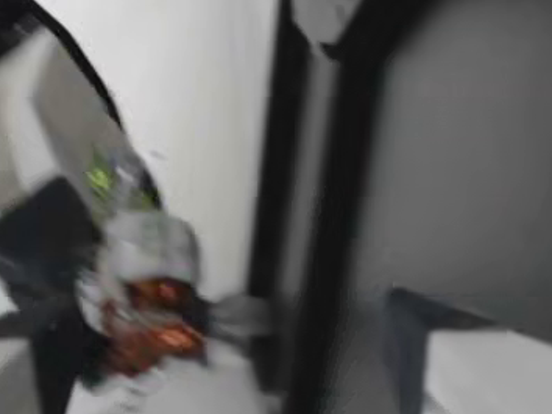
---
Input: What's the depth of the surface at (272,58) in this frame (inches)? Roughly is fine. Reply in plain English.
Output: Looking through the camera, the surface at (272,58) is about 32 in away.
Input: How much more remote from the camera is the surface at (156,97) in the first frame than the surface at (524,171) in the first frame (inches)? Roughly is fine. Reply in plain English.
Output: The distance from the camera to the surface at (156,97) in the first frame minus the distance to the surface at (524,171) in the first frame comes out to 19 in.
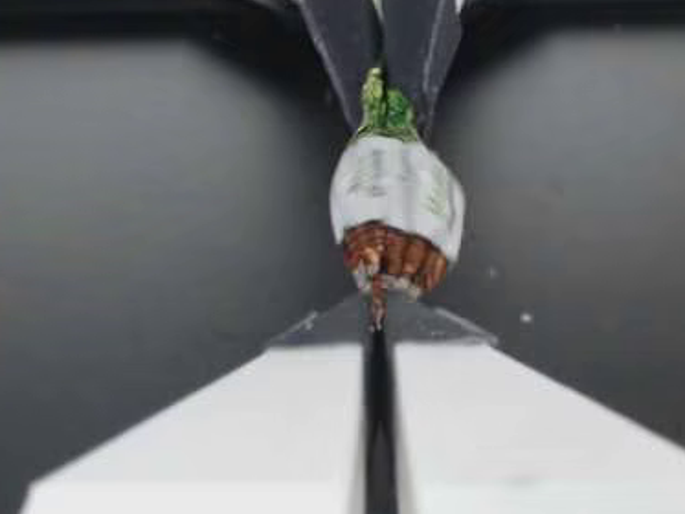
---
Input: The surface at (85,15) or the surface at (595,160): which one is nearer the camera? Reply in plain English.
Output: Between the surface at (595,160) and the surface at (85,15), the nearer to the camera turns out to be the surface at (595,160).
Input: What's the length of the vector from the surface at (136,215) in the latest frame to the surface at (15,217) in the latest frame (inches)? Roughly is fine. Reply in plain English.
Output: Going straight from the surface at (136,215) in the latest frame to the surface at (15,217) in the latest frame covers 2 in.
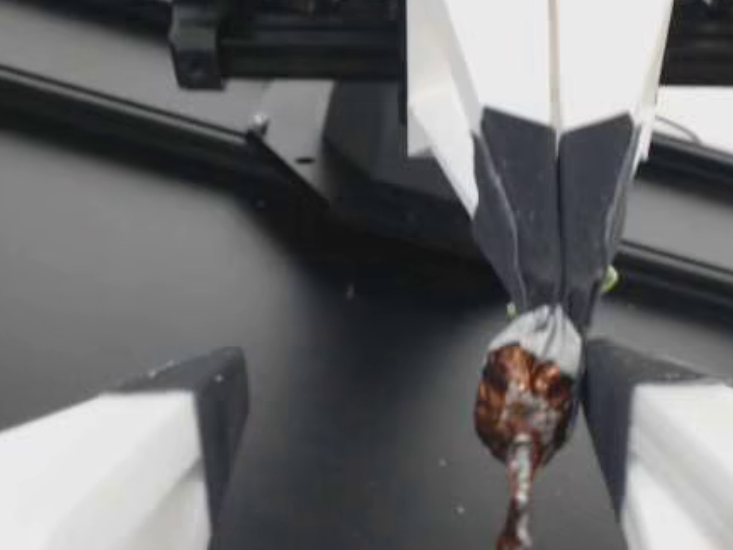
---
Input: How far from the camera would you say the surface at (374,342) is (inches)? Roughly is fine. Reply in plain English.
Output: The camera sees the surface at (374,342) at a depth of 20 in.
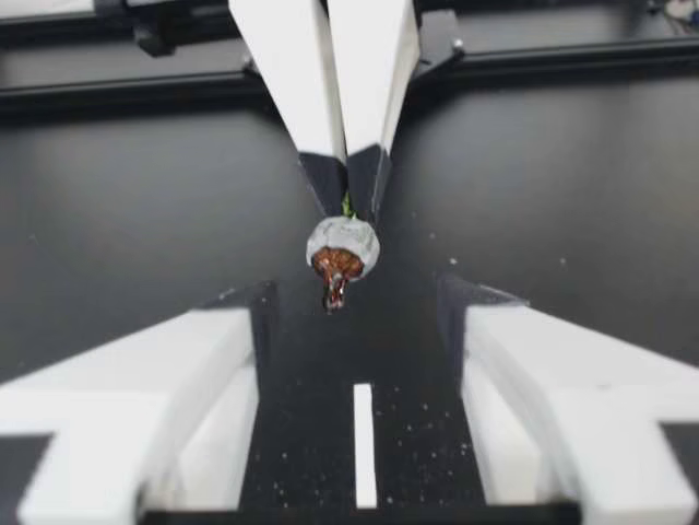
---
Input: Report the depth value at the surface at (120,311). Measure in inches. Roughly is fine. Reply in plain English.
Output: The surface at (120,311) appears at a camera distance of 17 in.
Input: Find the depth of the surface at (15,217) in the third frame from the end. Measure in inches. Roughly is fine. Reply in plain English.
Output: From where the picture was taken, the surface at (15,217) in the third frame from the end is about 20 in away.
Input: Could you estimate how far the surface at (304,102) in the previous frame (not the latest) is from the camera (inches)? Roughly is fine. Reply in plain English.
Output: Along the camera's viewing axis, the surface at (304,102) in the previous frame (not the latest) is 24 in out.
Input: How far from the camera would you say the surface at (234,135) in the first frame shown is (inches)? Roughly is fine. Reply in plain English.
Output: The surface at (234,135) in the first frame shown has a depth from the camera of 38 in.
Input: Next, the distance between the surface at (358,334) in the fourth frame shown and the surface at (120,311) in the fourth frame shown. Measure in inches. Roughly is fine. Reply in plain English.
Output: The distance from the surface at (358,334) in the fourth frame shown to the surface at (120,311) in the fourth frame shown is 6 in.
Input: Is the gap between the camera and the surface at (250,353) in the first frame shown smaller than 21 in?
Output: No
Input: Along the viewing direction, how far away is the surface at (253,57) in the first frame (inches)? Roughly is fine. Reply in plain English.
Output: In camera coordinates, the surface at (253,57) in the first frame has a depth of 37 in.
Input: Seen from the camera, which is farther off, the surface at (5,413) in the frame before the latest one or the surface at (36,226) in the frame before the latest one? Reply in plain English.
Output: In terms of distance to the camera, between the surface at (5,413) in the frame before the latest one and the surface at (36,226) in the frame before the latest one the larger belongs to the surface at (36,226) in the frame before the latest one.
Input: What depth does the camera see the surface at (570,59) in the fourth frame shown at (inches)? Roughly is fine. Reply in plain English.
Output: In camera coordinates, the surface at (570,59) in the fourth frame shown has a depth of 24 in.
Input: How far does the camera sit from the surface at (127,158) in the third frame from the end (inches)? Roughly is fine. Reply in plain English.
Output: The depth of the surface at (127,158) in the third frame from the end is 21 in.
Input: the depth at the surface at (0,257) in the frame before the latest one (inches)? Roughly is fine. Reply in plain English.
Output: The surface at (0,257) in the frame before the latest one is at a depth of 19 in.
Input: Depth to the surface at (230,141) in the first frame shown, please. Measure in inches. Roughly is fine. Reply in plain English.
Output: From where the picture was taken, the surface at (230,141) in the first frame shown is about 38 in away.
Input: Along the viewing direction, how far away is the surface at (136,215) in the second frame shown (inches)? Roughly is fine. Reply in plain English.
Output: The distance from the camera to the surface at (136,215) in the second frame shown is 19 in.
